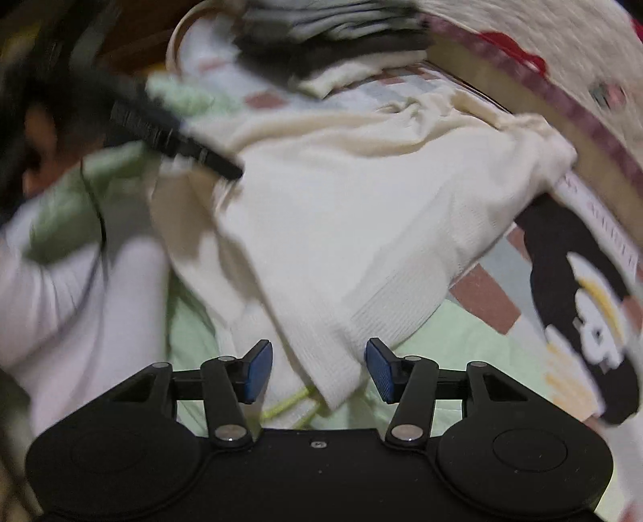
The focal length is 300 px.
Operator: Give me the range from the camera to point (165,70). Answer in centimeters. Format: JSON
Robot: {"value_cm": 44.5}
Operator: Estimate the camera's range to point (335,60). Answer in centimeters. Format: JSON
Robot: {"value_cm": 39.6}
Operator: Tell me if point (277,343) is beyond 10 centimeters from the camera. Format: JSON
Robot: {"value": true}
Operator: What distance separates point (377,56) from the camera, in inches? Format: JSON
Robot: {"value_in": 17.1}
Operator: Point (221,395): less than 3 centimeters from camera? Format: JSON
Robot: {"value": false}
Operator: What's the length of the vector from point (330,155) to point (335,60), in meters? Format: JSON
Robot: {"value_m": 0.268}
